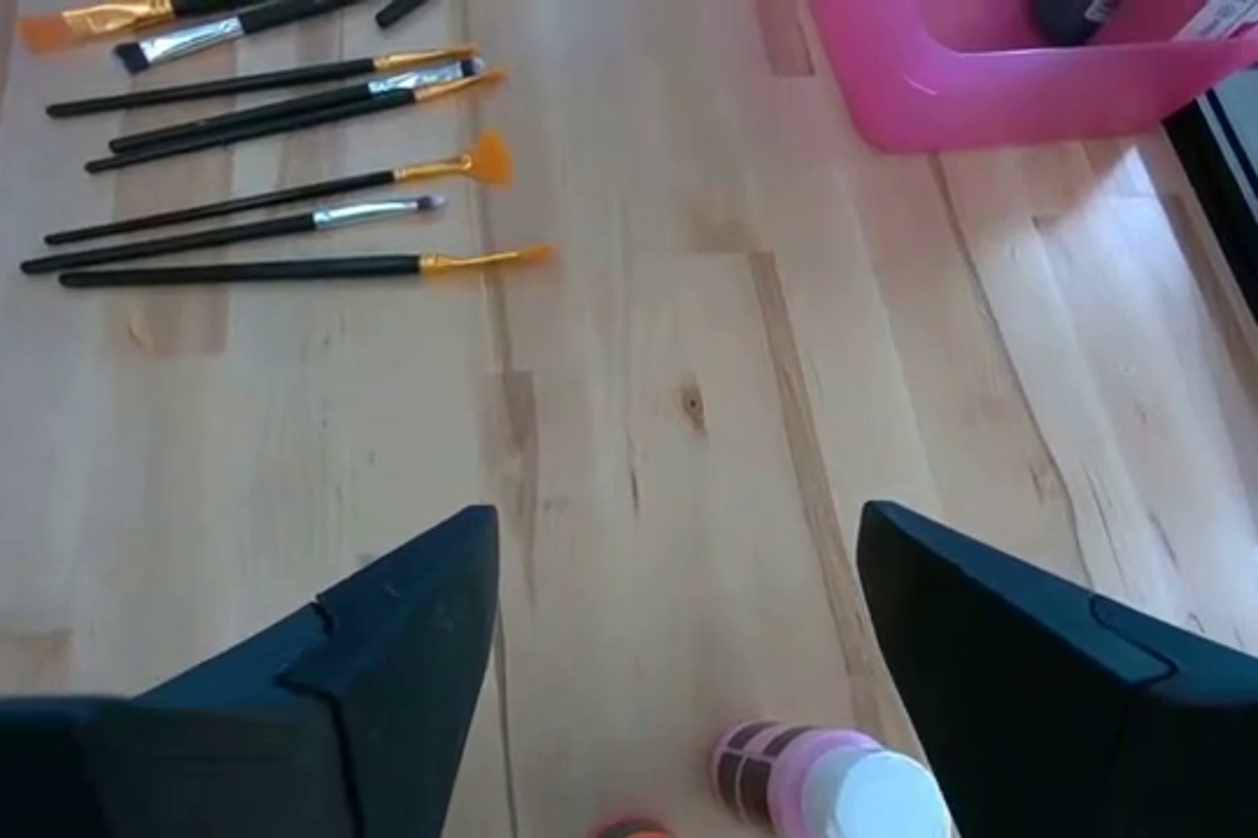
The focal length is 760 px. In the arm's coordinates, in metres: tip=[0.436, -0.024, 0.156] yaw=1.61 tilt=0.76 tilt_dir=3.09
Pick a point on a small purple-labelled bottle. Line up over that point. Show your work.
Small purple-labelled bottle: pixel (811, 776)
Going straight down, the gripper lands at: (613, 650)
Error right in the image ≈ 0.042 m
Error up in the image ≈ -0.035 m
Image right, in the arm's axes = (cos(yaw), sin(yaw)) = (cos(1.61), sin(1.61)) = (-0.039, 0.999)
Image up, in the arm's axes = (-sin(yaw), cos(yaw)) = (-0.999, -0.039)
Move = error right × image right + error up × image up = 0.042 × (-0.039, 0.999) + (-0.035) × (-0.999, -0.039) = (0.033, 0.043) m
Target = tip + move = (0.436, -0.024) + (0.033, 0.043) = (0.469, 0.019) m
Length of the move = √(0.033² + 0.043²) = 0.054 m
Already lined up (within 0.02 m)? 0.054 ≥ 0.02, so no
